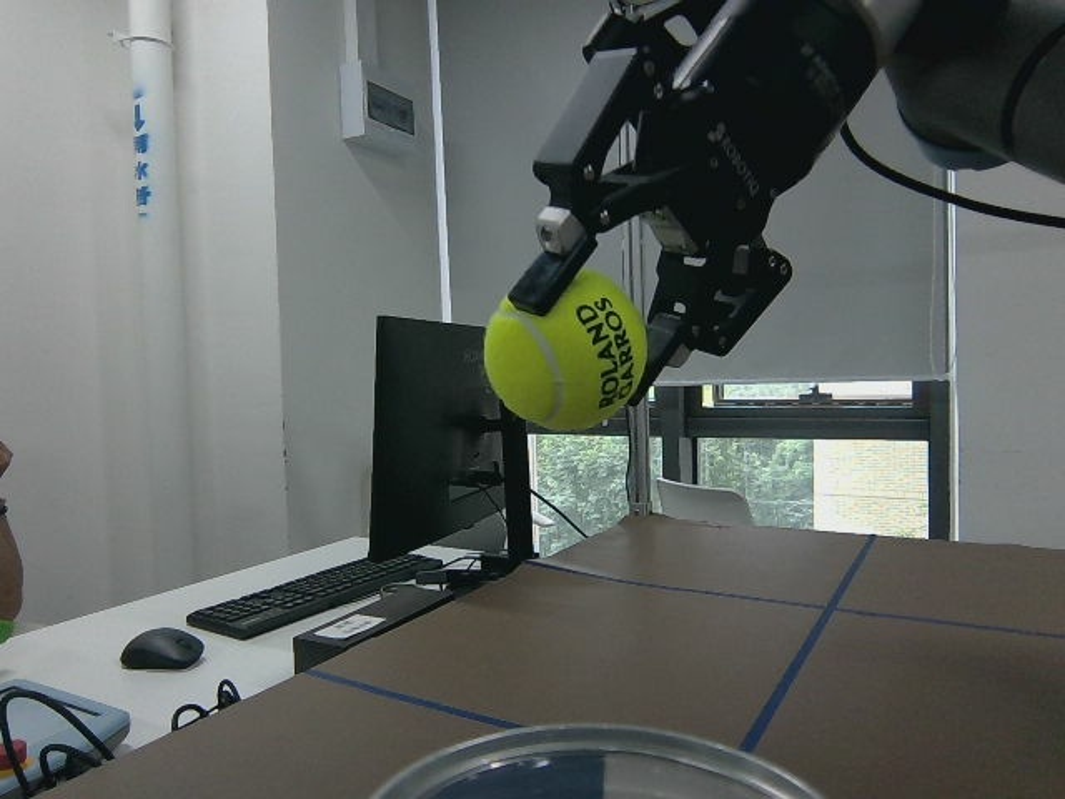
If the grey roller blind is tapped gently on its left side as the camera sees it, so it shifts a bit, are the black monitor and the grey roller blind closer together or further apart afterwards? -> further apart
Starting at the black monitor and applying the offset to the black mouse twice, on which side of the black mouse do you land, left or right? -> left
If this scene were split into depth-ordered layers for compositing, would the layer for the black mouse sit below the layer for the grey roller blind? -> no
After a quarter turn to the left, which edge would the black mouse be closer to, the top or bottom? -> bottom
